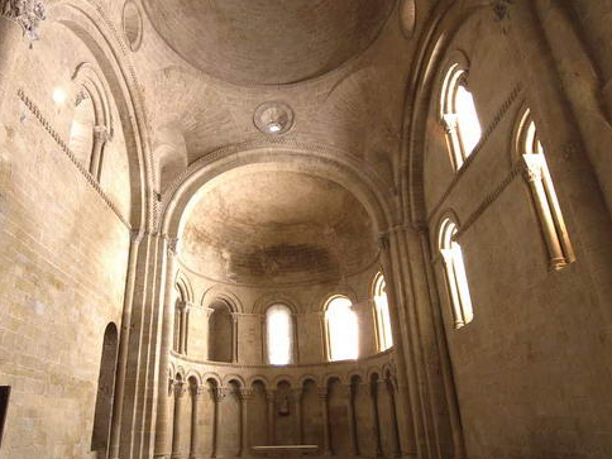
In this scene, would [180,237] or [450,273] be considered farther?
[180,237]

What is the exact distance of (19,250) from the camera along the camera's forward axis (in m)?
8.52

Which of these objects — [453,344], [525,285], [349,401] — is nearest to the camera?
[525,285]

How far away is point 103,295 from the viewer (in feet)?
41.0

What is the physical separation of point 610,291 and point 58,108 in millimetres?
10126

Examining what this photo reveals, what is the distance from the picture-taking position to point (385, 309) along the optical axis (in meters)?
20.2

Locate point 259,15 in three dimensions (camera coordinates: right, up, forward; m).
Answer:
(-1.46, 6.79, 15.47)

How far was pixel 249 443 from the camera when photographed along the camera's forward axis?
67.7 feet

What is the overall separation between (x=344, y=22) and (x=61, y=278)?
10.8 metres

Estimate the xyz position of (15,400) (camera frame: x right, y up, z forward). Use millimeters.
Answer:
(-4688, -2730, 8340)

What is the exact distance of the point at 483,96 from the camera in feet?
33.1

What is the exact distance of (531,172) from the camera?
8.44 meters

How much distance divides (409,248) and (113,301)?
26.9ft

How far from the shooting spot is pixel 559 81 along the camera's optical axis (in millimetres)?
6476

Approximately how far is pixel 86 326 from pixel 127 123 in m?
5.72

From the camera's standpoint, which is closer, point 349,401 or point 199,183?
point 199,183

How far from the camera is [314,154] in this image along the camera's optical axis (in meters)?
17.1

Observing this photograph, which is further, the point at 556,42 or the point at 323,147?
the point at 323,147

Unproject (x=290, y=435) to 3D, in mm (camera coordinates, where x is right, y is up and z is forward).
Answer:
(-643, -8164, 20974)

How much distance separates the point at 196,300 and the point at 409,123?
1128 centimetres

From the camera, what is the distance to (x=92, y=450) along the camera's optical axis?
12551mm

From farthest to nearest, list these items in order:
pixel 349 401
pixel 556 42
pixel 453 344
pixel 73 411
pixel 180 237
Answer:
1. pixel 349 401
2. pixel 180 237
3. pixel 453 344
4. pixel 73 411
5. pixel 556 42

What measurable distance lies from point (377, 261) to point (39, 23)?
15512 mm
